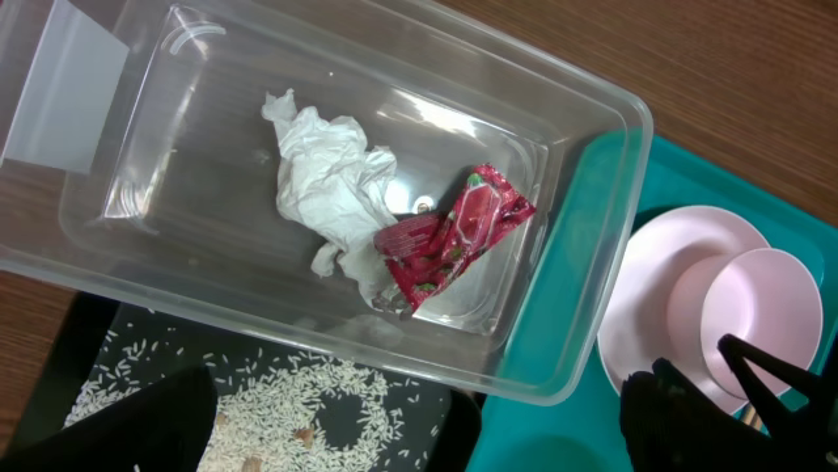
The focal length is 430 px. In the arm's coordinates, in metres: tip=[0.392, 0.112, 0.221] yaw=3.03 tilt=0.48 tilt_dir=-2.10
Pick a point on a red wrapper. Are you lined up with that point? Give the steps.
Red wrapper: at (435, 243)
Going straight down, the gripper lands at: (357, 280)
Error right in the picture ≈ 0.053 m
Error up in the picture ≈ 0.025 m
Picture right, in the arm's axes = (cos(yaw), sin(yaw)) = (cos(3.03), sin(3.03)) = (-0.994, 0.111)
Picture up, in the arm's axes = (-sin(yaw), cos(yaw)) = (-0.111, -0.994)
Move = error right × picture right + error up × picture up = 0.053 × (-0.994, 0.111) + 0.025 × (-0.111, -0.994) = (-0.055, -0.019) m
Goal = tip + move = (0.392, 0.112) + (-0.055, -0.019) = (0.337, 0.093) m
Length of the move = √((-0.055)² + (-0.019)²) = 0.058 m
Lined up (within 0.02 m)? 0.058 ≥ 0.02, so no
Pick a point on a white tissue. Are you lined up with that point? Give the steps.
White tissue: at (333, 178)
Going straight down, the gripper lands at: (357, 280)
Error right in the picture ≈ -0.016 m
Error up in the picture ≈ 0.066 m
Picture right, in the arm's axes = (cos(yaw), sin(yaw)) = (cos(3.03), sin(3.03)) = (-0.994, 0.111)
Picture up, in the arm's axes = (-sin(yaw), cos(yaw)) = (-0.111, -0.994)
Move = error right × picture right + error up × picture up = -0.016 × (-0.994, 0.111) + 0.066 × (-0.111, -0.994) = (0.009, -0.067) m
Goal = tip + move = (0.392, 0.112) + (0.009, -0.067) = (0.401, 0.045) m
Length of the move = √(0.009² + (-0.067)²) = 0.068 m
Lined up (within 0.02 m)? 0.068 ≥ 0.02, so no
